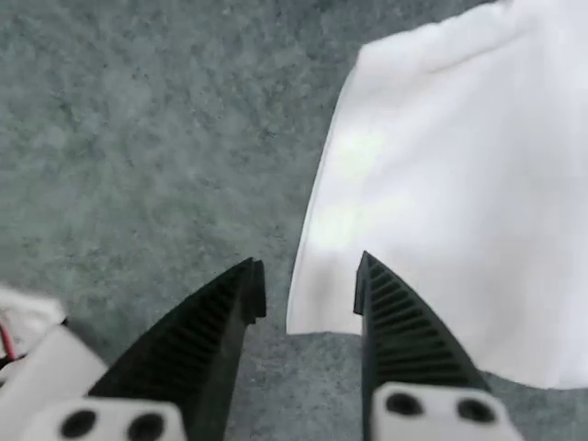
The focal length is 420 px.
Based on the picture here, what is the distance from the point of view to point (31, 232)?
0.520 feet

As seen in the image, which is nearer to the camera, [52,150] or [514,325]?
[52,150]

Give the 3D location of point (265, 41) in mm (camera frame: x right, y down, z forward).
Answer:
(-7, -51, 123)

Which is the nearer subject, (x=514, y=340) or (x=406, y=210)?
(x=406, y=210)

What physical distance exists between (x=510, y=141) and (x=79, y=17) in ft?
0.446

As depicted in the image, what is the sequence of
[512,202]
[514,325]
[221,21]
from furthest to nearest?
1. [514,325]
2. [512,202]
3. [221,21]

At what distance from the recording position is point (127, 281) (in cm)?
16.8

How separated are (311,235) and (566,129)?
0.088 meters

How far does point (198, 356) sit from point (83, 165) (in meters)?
0.089

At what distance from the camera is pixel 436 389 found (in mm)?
79

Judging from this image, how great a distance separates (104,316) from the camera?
0.580 ft

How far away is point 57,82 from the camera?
0.132 metres

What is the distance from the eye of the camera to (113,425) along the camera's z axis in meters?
0.070

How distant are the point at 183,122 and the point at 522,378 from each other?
0.173 metres

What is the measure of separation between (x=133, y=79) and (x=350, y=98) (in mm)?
67

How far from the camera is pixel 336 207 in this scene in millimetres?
147

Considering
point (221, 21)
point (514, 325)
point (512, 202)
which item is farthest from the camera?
point (514, 325)

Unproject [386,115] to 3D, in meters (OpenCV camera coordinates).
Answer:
(0.030, -0.031, 0.131)

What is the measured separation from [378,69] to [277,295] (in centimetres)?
9.2

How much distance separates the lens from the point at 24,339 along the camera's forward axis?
16.5 cm

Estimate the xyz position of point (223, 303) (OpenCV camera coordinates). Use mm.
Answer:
(-17, 23, 110)

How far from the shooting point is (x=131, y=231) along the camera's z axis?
157 mm
